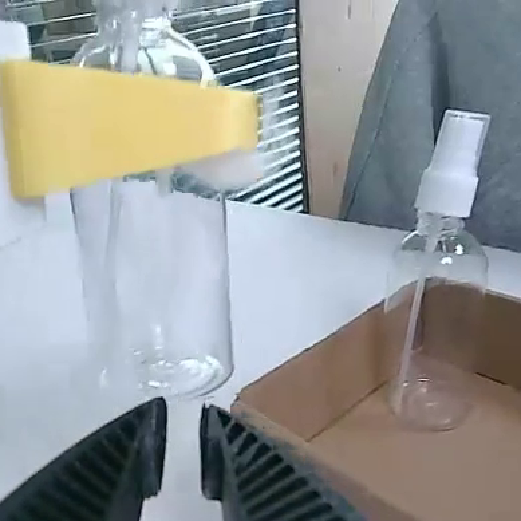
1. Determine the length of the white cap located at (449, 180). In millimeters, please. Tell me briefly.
That's around 43mm.
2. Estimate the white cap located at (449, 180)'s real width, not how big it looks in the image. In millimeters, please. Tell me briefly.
Around 20mm across.
